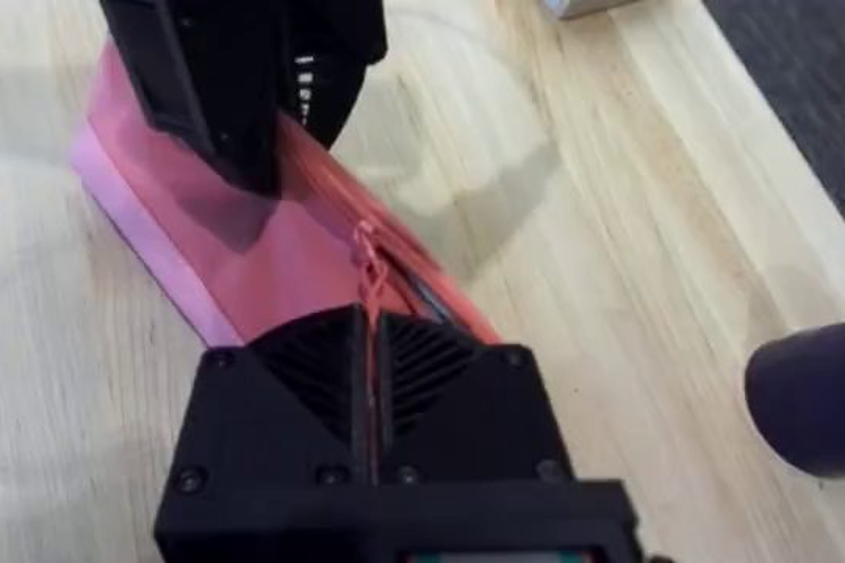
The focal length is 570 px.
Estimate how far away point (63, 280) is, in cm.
27.0
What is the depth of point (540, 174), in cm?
34.5
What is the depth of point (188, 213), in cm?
24.6
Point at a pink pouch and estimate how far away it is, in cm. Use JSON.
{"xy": [257, 260], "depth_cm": 23.7}
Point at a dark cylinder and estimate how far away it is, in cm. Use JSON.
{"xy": [803, 366], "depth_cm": 28.4}
